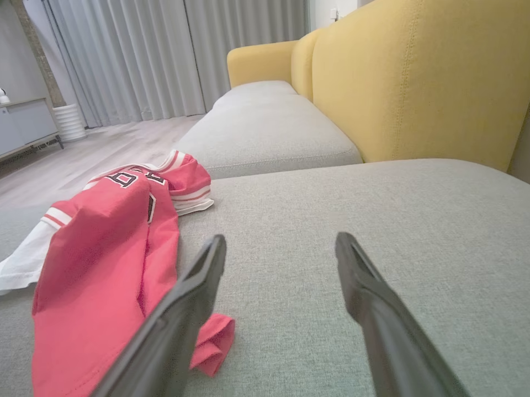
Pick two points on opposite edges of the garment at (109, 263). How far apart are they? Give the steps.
Real size ≈ 24.5 cm
Edges: (35, 333), (206, 172)
Size in pixels = sqrt((206 - 35)^2 + (333 - 172)^2) = 235 px
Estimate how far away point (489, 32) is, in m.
0.48
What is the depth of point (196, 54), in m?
3.37
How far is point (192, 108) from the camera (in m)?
3.69
